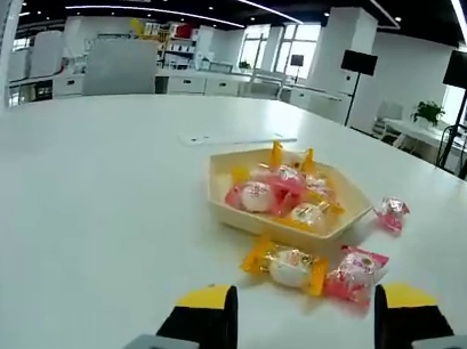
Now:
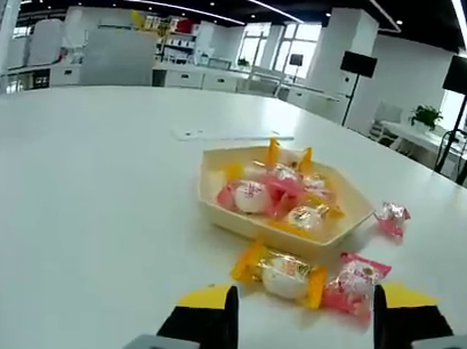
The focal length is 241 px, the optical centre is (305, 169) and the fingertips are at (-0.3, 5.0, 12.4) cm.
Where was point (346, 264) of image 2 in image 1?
[346, 255]
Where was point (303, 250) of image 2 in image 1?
[305, 243]
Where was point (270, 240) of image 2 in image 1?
[276, 235]
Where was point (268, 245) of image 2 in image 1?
[274, 240]
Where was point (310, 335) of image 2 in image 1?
[312, 321]
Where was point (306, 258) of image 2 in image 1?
[309, 250]
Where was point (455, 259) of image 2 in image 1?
[454, 251]
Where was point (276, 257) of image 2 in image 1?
[282, 249]
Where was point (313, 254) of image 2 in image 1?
[315, 247]
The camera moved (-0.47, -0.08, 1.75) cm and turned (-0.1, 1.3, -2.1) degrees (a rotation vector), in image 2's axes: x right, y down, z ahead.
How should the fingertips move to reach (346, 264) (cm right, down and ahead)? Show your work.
Match in image 1: (346, 255)
Lens distortion: small
Without the rotation = (346, 255) rotated by (0.1, -1.3, 2.1) degrees = (337, 256)
Parallax in x = 337 - 346 = -9 px, too small to triangulate
Estimated depth: about 20.0 cm
Right of the camera: about 3.7 cm
Down from the camera: about 8.3 cm
From the fingertips = (right, down, depth) - fingertips = (3.7, 8.3, 20.0) - (-0.3, 5.0, 12.4) = (4.0, 3.3, 7.6) cm
Is that point where the fingertips would close? no
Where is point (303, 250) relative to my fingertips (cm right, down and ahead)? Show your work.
Match in image 1: (305, 243)
Lens distortion: small
Without the rotation = (305, 243) rotated by (0.1, -1.3, 2.1) degrees = (297, 242)
Parallax in y = 242 - 250 = -8 px, too small to triangulate
Estimated depth: about 19.0 cm
Right of the camera: about -0.2 cm
Down from the camera: about 6.6 cm
From the fingertips = (right, down, depth) - fingertips = (-0.2, 6.6, 19.0) - (-0.3, 5.0, 12.4) = (0.1, 1.6, 6.6) cm
Is that point where the fingertips would close? no
